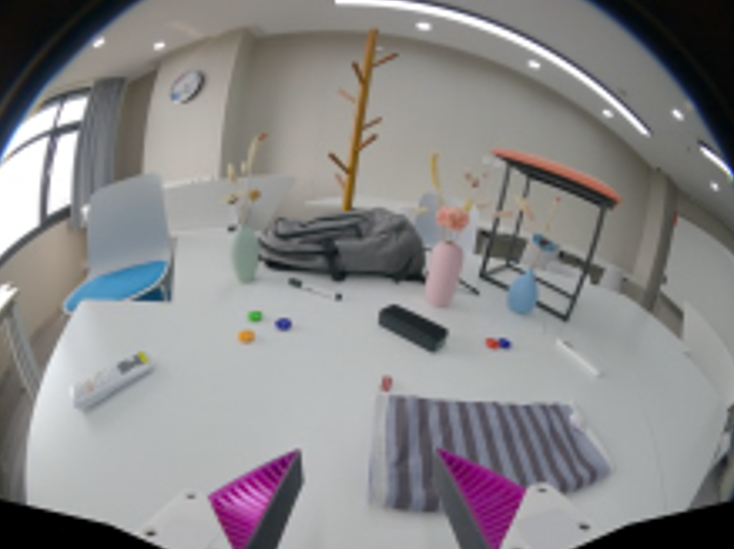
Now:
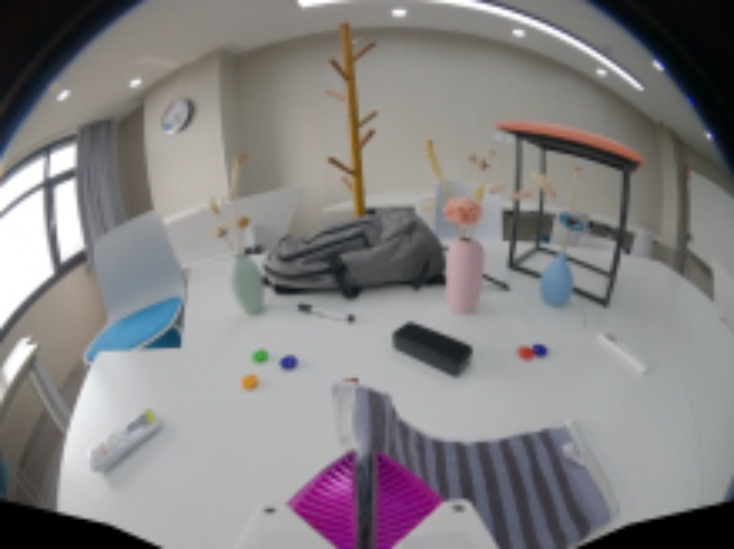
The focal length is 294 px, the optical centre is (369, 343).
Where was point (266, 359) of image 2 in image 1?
[261, 319]
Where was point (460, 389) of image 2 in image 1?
[437, 363]
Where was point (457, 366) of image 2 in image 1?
[434, 344]
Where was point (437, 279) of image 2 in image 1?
[416, 276]
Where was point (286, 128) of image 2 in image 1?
[286, 118]
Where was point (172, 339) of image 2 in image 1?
[158, 297]
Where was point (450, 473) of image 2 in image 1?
[432, 422]
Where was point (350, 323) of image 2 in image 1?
[337, 300]
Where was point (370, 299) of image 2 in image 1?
[355, 284]
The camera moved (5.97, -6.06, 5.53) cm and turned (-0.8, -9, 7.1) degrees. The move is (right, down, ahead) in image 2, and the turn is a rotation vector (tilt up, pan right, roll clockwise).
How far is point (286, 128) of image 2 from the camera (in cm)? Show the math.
Match in image 1: (286, 118)
Lens distortion: too large to triangulate
Estimated depth ≈ 204.0 cm
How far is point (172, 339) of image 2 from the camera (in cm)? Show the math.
Match in image 1: (158, 297)
Lens distortion: too large to triangulate
Estimated depth ≈ 77.0 cm
